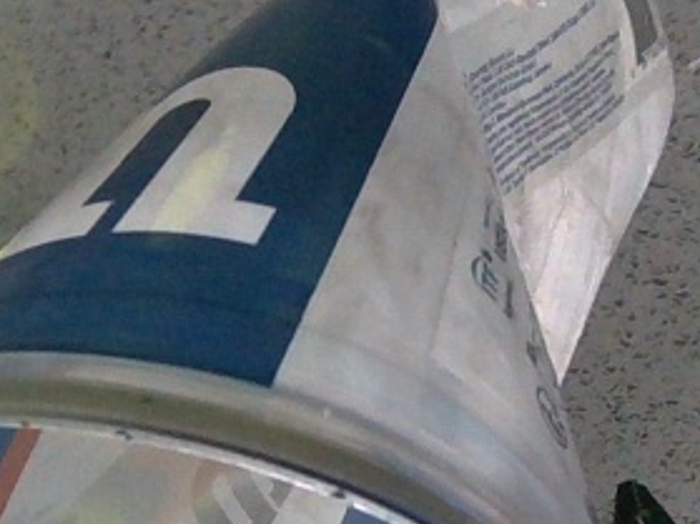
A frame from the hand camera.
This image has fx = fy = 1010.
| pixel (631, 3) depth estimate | 197 mm. |
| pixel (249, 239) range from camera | 76 mm. |
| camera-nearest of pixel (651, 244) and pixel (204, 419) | Pixel (204, 419). |
